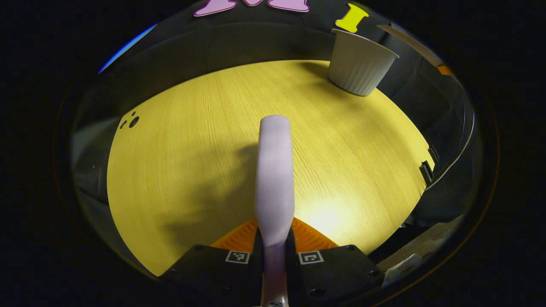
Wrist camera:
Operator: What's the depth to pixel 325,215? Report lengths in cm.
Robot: Its depth is about 17.4 centimeters.
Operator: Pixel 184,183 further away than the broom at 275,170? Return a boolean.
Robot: true
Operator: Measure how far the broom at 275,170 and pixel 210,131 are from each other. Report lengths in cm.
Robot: That's roughly 16.4 centimeters.
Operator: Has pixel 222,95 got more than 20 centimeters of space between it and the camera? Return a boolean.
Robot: true
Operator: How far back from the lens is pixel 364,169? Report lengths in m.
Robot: Roughly 0.212 meters from the viewpoint.
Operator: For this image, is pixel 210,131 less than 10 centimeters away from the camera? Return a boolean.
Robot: false
